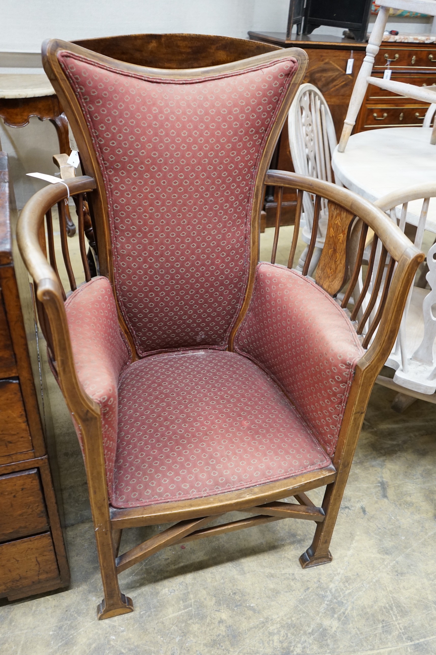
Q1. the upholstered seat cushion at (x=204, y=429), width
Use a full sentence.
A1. The upholstered seat cushion at (x=204, y=429) is approximately 0.42 metres in width.

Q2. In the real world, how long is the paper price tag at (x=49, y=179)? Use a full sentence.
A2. Lengthwise, the paper price tag at (x=49, y=179) comes in at around 0.10 metres.

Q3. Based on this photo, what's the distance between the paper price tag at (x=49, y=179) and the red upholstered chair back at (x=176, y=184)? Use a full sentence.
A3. The real-world distance between the paper price tag at (x=49, y=179) and the red upholstered chair back at (x=176, y=184) is approximately 0.29 metres.

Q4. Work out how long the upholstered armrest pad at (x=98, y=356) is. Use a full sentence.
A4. The span of the upholstered armrest pad at (x=98, y=356) along its longest direction is 0.45 metres.

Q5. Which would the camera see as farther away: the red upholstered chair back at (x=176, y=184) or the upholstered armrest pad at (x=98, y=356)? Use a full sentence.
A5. From the camera's viewpoint, the farther of the red upholstered chair back at (x=176, y=184) and the upholstered armrest pad at (x=98, y=356) is the red upholstered chair back.

